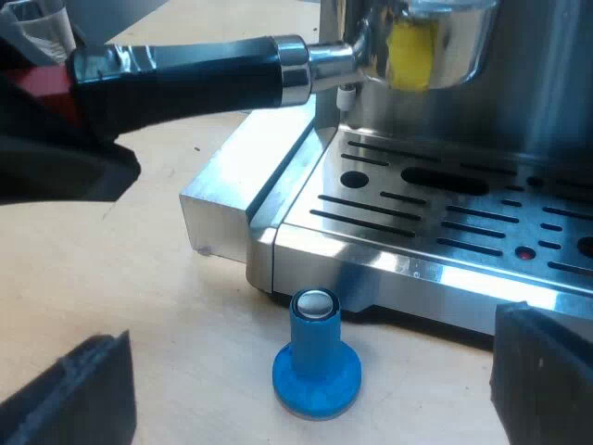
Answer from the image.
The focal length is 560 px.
**Question:** which of the drip tray near x=435, y=215 and the tamper near x=316, y=360 does the camera see from farther away
**Answer:** the drip tray

**Question:** Who's farther from the camera here, the spot at x=245, y=149 or the spot at x=40, y=51?
**Answer:** the spot at x=245, y=149

**Question:** When you look at this picture and think about how far things are from the camera, which would you say is nearer, the spot at x=217, y=201 or the spot at x=42, y=158?
**Answer:** the spot at x=42, y=158

